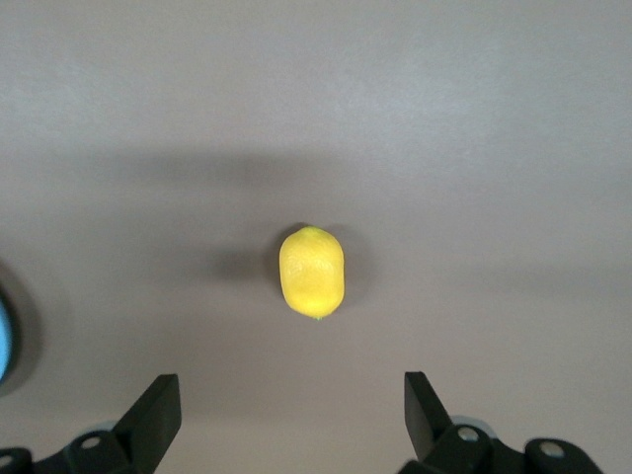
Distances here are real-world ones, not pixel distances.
Distance, the spot at <32, 396> to the spot at <184, 263>? Answer in a sentence.
That's roughly 24.9 centimeters.
how far the spot at <112, 28> from the spot at <73, 16>
Tell me briefly.
~3.4 centimeters
depth check: the spot at <184, 263> vs the spot at <398, 54>, which is farther
Answer in a sentence.
That would be the spot at <184, 263>.
How much farther away does the spot at <32, 396> sit than the spot at <73, 16>? Tell me briefly.
Looks like 10.1 centimeters.
